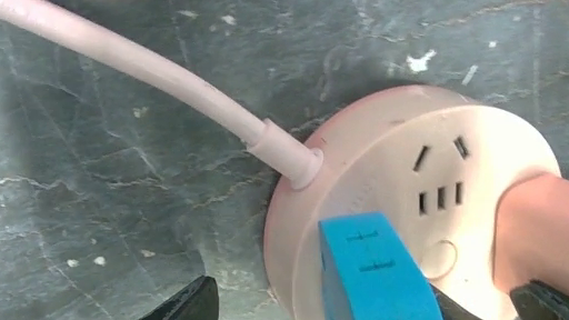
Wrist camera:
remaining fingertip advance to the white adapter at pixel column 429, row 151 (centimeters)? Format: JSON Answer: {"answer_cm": 2.2}
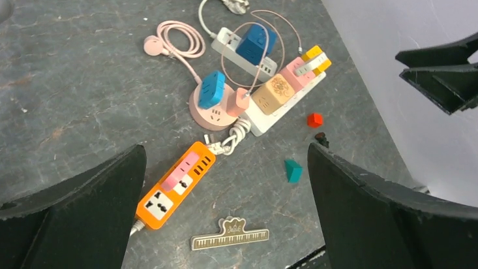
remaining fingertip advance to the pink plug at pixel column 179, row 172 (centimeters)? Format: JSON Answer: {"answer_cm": 13.1}
